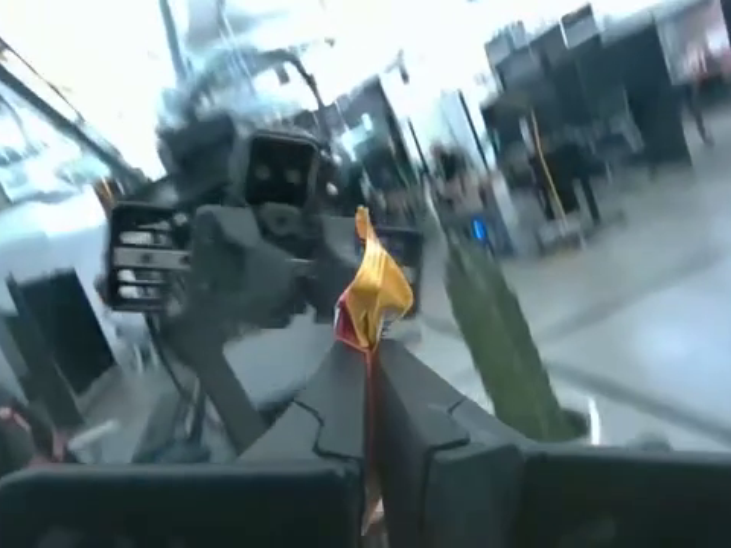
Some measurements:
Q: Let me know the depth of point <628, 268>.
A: I'd estimate 149.9 inches.
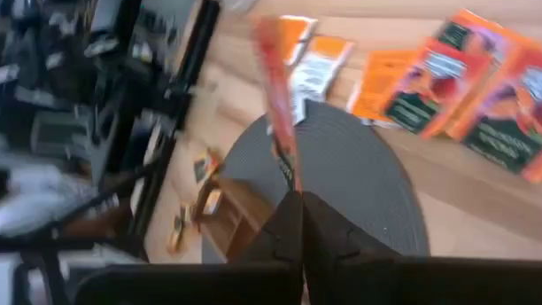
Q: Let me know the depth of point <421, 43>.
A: I'd estimate 10.4 inches.
